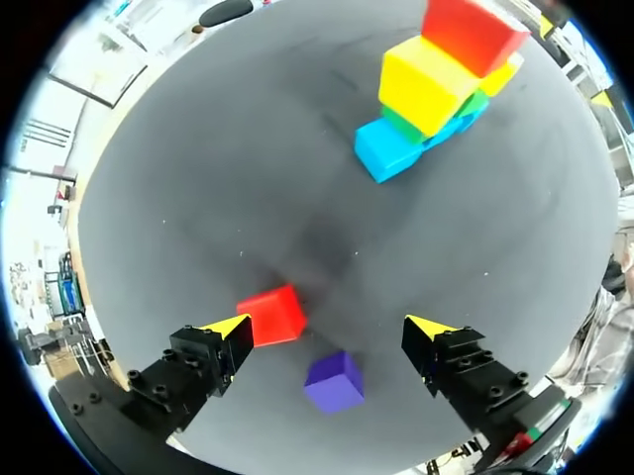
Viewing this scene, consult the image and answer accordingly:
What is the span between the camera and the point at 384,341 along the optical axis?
132mm

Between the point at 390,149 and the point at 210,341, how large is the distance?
126mm

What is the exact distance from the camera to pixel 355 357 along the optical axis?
0.134 metres

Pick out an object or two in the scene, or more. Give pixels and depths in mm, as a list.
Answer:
- red cube (272, 315): 111 mm
- purple cube (334, 383): 107 mm

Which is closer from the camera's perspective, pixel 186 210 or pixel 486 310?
pixel 486 310

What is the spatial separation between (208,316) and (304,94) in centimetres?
20.2

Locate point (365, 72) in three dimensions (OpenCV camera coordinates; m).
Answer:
(0.033, -0.148, 0.136)

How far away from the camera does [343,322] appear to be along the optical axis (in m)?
0.135

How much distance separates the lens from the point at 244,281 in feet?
0.473

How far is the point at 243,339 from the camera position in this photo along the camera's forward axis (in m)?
0.092

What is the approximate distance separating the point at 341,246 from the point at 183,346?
0.108 m

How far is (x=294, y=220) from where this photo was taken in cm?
14.0

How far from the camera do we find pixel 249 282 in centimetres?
14.4

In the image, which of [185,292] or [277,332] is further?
[185,292]

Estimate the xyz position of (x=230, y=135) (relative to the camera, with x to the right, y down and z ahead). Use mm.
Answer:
(-82, -91, 147)

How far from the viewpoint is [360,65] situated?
5.37 inches

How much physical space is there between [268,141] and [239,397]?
231 mm

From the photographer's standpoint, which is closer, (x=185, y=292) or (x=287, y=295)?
(x=287, y=295)
